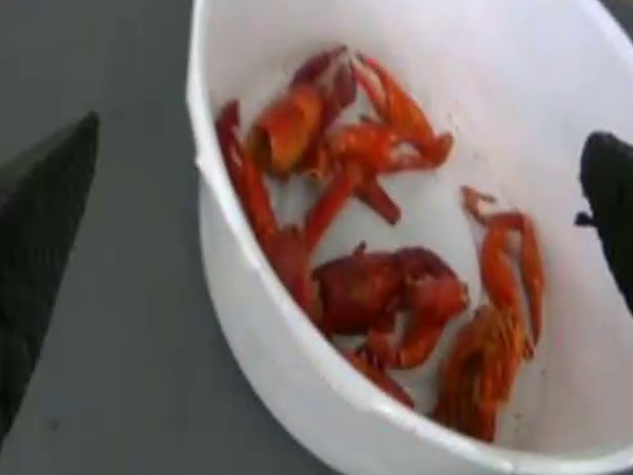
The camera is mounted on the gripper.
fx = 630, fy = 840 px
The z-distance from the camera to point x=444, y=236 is 0.35 metres.
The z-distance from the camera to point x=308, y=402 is 0.24 metres.
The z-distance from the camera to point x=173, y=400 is 0.28 metres.
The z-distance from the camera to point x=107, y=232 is 0.29 metres.
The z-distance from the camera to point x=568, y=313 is 0.32 metres.
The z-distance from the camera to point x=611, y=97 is 0.32 metres.
